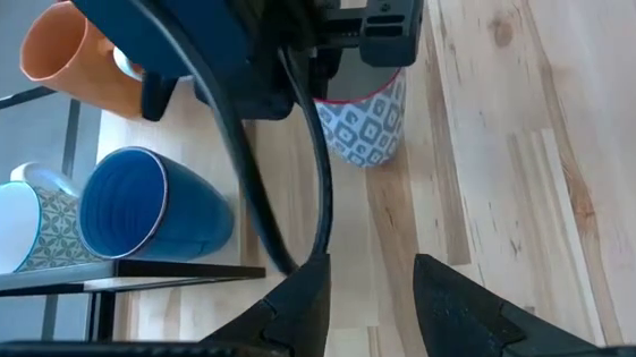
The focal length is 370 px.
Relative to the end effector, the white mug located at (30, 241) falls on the left.
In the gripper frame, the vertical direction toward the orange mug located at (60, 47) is up.
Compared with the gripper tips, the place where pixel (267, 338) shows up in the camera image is lower.
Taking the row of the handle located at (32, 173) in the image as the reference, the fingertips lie below it.
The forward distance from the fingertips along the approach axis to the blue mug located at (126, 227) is 18.4 centimetres.
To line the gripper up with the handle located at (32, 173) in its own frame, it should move 28.9 centimetres to the left and 2.7 centimetres down.
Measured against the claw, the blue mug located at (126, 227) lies left.
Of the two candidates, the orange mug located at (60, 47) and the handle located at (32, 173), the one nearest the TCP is the handle.
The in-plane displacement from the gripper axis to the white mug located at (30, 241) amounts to 25.6 centimetres to the left and 6.7 centimetres down.
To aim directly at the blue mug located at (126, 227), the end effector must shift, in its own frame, down.
